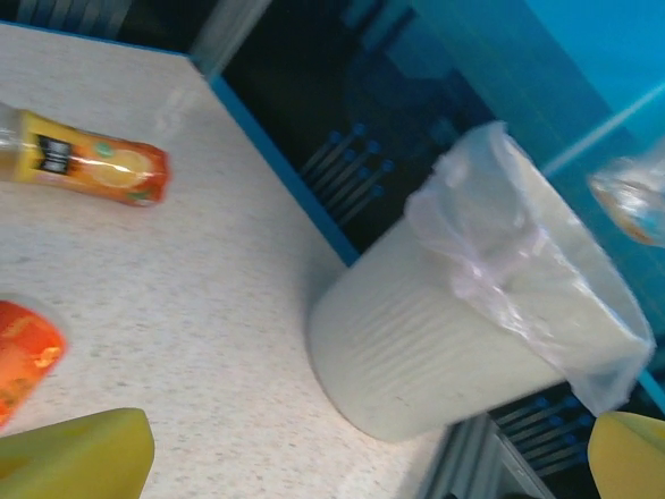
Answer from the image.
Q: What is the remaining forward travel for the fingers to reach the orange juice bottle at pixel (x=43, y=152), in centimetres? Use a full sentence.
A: Along where the gripper points, the separation between its tips and the orange juice bottle at pixel (x=43, y=152) is 29.5 centimetres.
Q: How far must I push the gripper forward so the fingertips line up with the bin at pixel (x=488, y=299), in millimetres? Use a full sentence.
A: The axial distance from the jaws to the bin at pixel (x=488, y=299) is 247 millimetres.
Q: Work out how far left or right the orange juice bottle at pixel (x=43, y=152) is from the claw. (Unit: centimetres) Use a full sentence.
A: The left/right displacement of the orange juice bottle at pixel (x=43, y=152) relative to the tool tip is 27.1 centimetres to the left.
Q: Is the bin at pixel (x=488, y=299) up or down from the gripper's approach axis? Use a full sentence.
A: In the gripper's frame, the vertical direction toward the bin at pixel (x=488, y=299) is down.
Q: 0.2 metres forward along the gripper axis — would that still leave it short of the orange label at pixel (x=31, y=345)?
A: No.
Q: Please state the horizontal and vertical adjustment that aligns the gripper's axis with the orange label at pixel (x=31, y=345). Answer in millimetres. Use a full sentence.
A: The sideways and vertical offset from the gripper's axis to the orange label at pixel (x=31, y=345) is 210 millimetres to the left and 91 millimetres down.
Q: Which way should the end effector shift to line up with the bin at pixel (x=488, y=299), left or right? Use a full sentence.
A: In the photo, the bin at pixel (x=488, y=299) is found to the right of the gripper.
